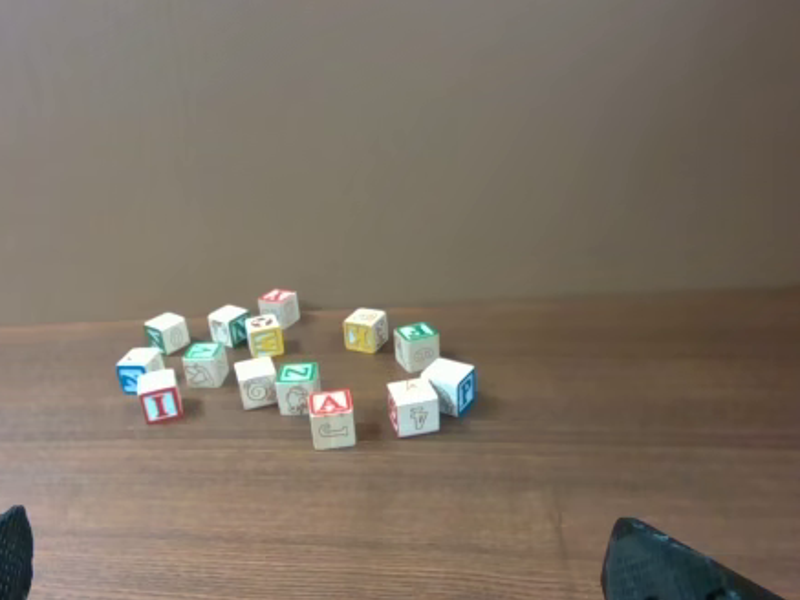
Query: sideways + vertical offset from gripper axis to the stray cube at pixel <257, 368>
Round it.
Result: Move 5 cm left and 16 cm down.
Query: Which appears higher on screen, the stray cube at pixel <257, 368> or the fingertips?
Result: The stray cube at pixel <257, 368> is higher in the camera image.
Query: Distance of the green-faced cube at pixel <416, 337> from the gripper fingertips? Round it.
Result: 41 cm from the fingertips.
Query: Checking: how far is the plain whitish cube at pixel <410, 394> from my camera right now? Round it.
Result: I'd say 42 cm.
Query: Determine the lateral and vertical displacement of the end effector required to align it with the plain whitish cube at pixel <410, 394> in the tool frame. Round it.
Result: It's 6 cm right and 15 cm down.
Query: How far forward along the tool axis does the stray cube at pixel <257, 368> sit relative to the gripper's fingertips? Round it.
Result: 35 cm more.
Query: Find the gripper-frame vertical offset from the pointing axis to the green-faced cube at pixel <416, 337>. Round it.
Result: Move 14 cm down.
